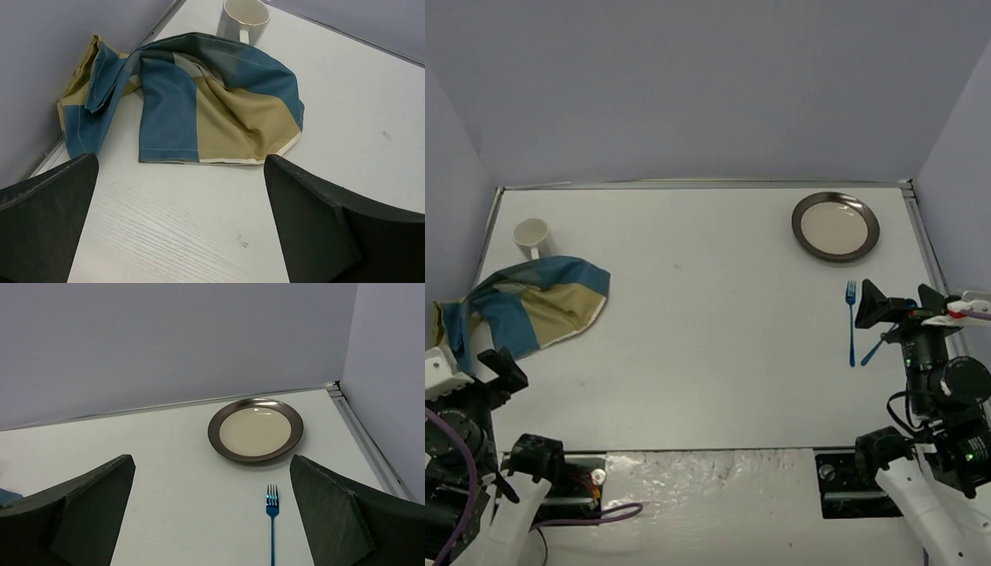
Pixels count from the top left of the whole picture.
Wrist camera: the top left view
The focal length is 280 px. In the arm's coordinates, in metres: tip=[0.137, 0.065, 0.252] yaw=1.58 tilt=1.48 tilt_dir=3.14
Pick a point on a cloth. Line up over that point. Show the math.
Cloth: at (171, 122)
Going straight down, the gripper lands at: (157, 249)
Error right in the picture ≈ 0.008 m
Error up in the picture ≈ 0.180 m
Picture right, in the arm's axes = (cos(yaw), sin(yaw)) = (cos(1.58), sin(1.58)) = (-0.009, 1.000)
Picture up, in the arm's axes = (-sin(yaw), cos(yaw)) = (-1.000, -0.009)
Move = error right × picture right + error up × picture up = 0.008 × (-0.009, 1.000) + 0.180 × (-1.000, -0.009) = (-0.180, 0.006) m
Target = tip + move = (0.137, 0.065) + (-0.180, 0.006) = (-0.043, 0.071) m
Distance to move = √((-0.180)² + 0.006²) = 0.180 m
Lined up already (within 0.02 m)? 0.180 ≥ 0.02, so no
